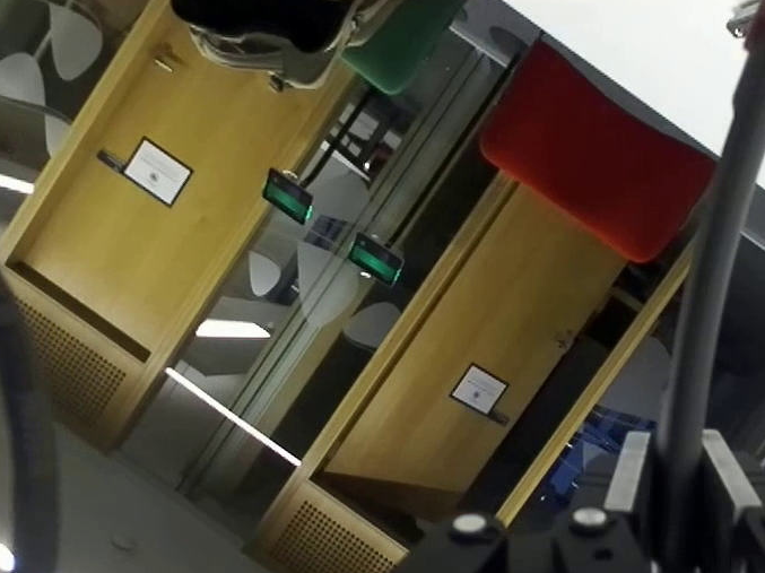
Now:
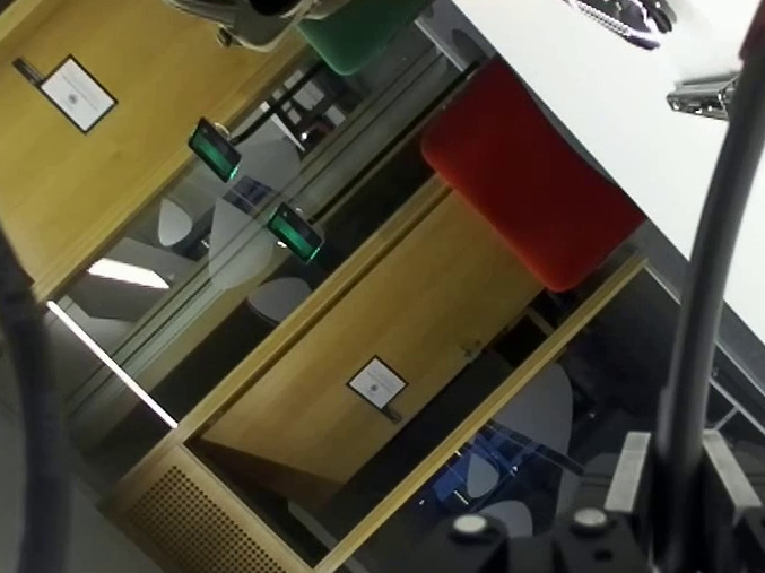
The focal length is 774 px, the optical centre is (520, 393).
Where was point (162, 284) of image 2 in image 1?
[264, 333]
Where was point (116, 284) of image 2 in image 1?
[224, 341]
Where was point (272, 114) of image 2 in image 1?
[333, 151]
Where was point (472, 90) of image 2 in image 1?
[519, 81]
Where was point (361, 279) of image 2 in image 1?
[445, 291]
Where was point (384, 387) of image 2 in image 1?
[486, 392]
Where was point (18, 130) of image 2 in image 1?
[112, 216]
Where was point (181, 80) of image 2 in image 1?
[245, 137]
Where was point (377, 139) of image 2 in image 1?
[436, 152]
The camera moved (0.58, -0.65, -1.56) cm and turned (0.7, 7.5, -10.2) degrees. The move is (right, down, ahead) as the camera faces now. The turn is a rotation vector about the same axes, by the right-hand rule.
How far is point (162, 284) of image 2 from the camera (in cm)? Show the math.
Same point in image 1: (264, 333)
Lens distortion: small
Without the rotation = (264, 333) rotated by (-0.7, -7.5, 10.2) degrees = (162, 284)
Disparity in x = 162 - 162 = 0 px, too small to triangulate
Depth by eye ≈ 429.8 cm
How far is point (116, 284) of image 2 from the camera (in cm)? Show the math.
Same point in image 1: (224, 341)
Lens distortion: small
Without the rotation = (224, 341) rotated by (-0.7, -7.5, 10.2) degrees = (116, 284)
Disparity in x = 116 - 116 = 0 px, too small to triangulate
Depth by eye ≈ 427.9 cm
